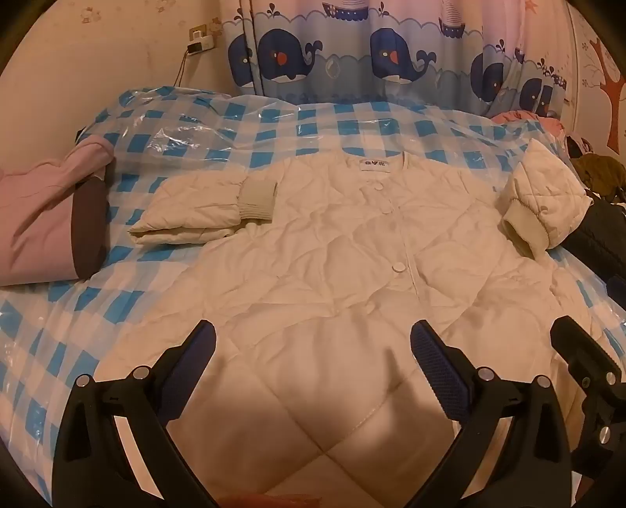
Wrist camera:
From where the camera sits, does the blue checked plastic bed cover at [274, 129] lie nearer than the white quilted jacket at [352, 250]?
No.
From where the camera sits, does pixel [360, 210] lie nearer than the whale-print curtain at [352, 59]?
Yes.
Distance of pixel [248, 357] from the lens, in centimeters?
18
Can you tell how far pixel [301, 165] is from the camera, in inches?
19
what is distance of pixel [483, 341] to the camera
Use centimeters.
14
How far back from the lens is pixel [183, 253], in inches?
13
